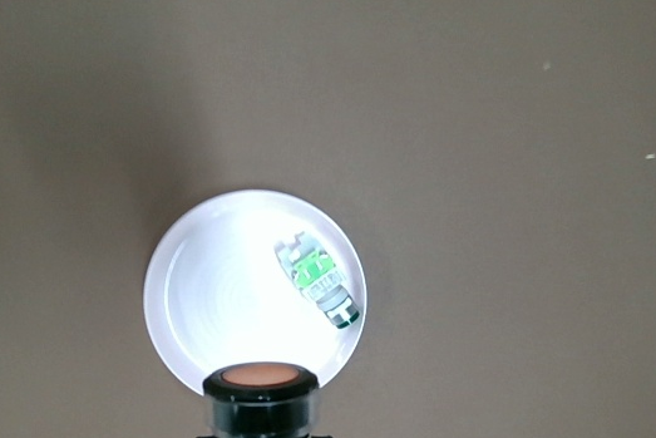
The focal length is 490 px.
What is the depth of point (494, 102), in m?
0.411
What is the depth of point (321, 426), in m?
0.446
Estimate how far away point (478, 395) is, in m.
0.456
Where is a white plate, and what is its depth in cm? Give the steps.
Pixel: (223, 305)
Opposite edges: (145, 297), (363, 282)
Size in pixels = sqrt((363 - 145)^2 + (297 - 282)^2) = 219 px
Real size: about 18.2 cm
Distance = focal length * real size / size in pixels = 490 * 18.2 / 219 = 40.7 cm
